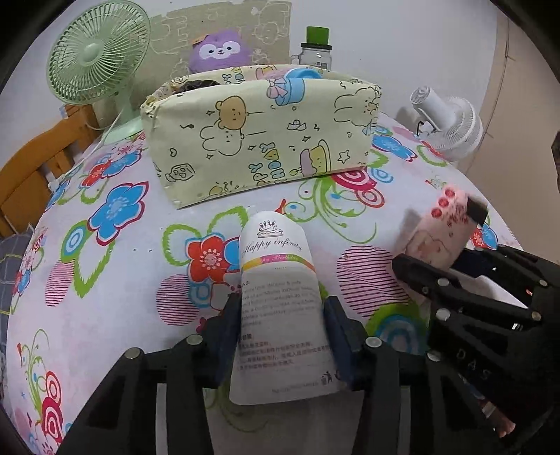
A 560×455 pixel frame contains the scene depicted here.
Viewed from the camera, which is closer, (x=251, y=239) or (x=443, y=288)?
(x=443, y=288)

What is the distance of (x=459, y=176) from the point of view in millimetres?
245

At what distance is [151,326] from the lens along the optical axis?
11.4cm

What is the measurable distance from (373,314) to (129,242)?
20.0 centimetres

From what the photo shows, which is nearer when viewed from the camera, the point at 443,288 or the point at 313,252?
the point at 443,288

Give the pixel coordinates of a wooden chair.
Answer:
(31, 164)

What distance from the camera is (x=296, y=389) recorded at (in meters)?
0.081

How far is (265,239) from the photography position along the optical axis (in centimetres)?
12.5

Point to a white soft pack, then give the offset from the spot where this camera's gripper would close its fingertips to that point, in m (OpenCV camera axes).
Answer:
[278, 298], offset (-0.002, -0.008, -0.026)

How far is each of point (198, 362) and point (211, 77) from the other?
0.954 feet

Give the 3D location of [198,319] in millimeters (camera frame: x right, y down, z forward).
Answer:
(-51, 46, 120)

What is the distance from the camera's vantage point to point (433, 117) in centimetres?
48.6

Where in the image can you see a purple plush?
(219, 48)

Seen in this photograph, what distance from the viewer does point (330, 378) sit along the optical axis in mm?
83

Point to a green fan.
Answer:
(98,56)

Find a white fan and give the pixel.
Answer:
(451, 122)

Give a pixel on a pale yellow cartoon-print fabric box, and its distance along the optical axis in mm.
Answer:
(259,137), 143 mm

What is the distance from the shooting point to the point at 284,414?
8.8 centimetres

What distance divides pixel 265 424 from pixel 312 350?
52 millimetres

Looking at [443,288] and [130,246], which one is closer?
[443,288]

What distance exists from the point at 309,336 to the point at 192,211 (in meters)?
0.142

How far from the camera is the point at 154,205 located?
182 millimetres

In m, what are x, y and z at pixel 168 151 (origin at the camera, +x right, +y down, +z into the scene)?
(-0.079, -0.065, 0.124)
